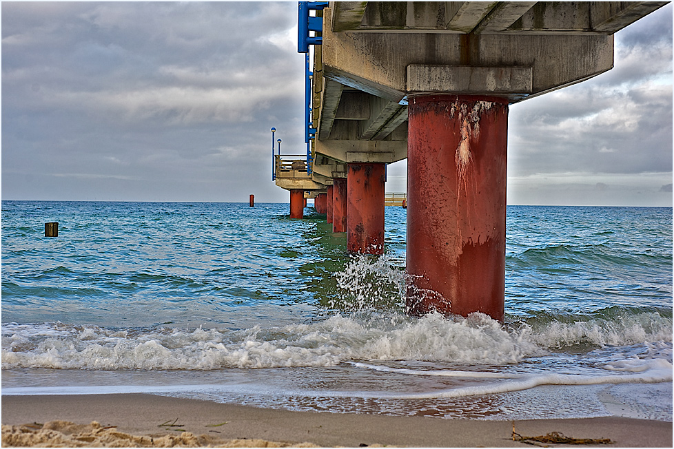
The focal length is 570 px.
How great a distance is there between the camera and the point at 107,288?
39.0 feet

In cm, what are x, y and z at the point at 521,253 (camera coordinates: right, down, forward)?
(626, 99, 1934)

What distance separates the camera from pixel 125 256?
63.2 feet

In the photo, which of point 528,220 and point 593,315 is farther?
point 528,220

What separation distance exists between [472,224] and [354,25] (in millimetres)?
2674

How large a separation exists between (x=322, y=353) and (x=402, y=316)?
5.18 ft

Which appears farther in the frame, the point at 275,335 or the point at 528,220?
the point at 528,220

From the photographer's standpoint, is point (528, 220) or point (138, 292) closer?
point (138, 292)

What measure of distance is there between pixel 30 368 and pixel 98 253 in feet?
51.6

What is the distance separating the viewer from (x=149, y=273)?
14398 mm

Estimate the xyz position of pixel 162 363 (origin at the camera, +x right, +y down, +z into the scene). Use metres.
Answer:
(-1.73, 1.39, 5.66)

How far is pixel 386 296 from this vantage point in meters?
10.2

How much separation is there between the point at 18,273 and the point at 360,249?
10036mm

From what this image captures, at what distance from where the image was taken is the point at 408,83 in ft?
22.3

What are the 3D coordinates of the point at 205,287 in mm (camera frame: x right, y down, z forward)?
(-2798, 1337, 12078)

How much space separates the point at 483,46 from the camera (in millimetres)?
6844

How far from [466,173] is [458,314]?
1672 mm

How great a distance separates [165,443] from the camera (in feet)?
10.6

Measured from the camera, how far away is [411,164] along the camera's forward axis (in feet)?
23.5

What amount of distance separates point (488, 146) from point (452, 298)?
1.88 meters

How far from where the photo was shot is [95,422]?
3.61 metres

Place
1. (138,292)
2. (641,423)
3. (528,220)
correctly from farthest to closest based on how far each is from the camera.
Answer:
(528,220) → (138,292) → (641,423)

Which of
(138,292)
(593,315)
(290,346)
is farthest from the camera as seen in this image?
(138,292)
